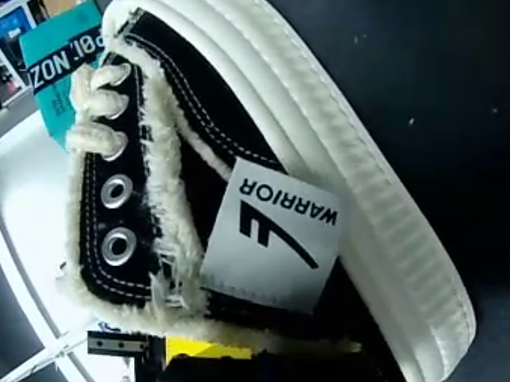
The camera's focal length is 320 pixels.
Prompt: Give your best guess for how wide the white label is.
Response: 3.4 cm

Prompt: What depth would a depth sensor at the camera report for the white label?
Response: 8.6 cm

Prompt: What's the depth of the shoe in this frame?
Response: 10.4 cm

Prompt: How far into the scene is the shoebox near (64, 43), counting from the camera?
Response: 37.4 cm

